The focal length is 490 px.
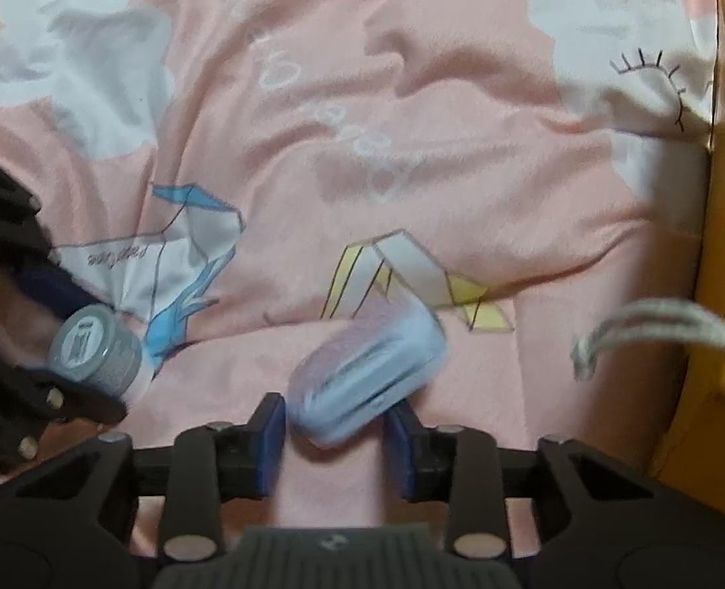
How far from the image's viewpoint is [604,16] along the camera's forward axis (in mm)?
224

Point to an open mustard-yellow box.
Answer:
(720,239)

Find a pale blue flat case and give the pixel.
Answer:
(367,371)

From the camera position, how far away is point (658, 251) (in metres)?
0.196

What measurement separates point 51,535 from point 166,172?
210 mm

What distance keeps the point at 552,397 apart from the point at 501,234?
0.230 ft

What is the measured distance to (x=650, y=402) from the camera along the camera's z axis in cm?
16.8

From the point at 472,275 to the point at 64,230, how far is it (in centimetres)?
19.7

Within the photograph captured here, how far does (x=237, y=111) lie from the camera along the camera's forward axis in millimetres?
229

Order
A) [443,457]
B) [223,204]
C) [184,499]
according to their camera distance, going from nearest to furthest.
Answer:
[184,499] < [443,457] < [223,204]

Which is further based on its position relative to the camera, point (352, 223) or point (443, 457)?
point (352, 223)

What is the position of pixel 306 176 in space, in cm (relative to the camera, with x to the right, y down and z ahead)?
(-2.5, -5.4, 22.1)

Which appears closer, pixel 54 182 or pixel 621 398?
pixel 621 398

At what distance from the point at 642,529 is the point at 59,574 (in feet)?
0.254

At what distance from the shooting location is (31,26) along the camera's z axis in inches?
8.26

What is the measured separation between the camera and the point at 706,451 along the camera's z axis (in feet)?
0.305

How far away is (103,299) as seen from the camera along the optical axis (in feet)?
0.721

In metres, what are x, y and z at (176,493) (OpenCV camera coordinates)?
(-0.029, 0.032, 0.070)

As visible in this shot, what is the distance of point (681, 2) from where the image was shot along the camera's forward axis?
216 millimetres
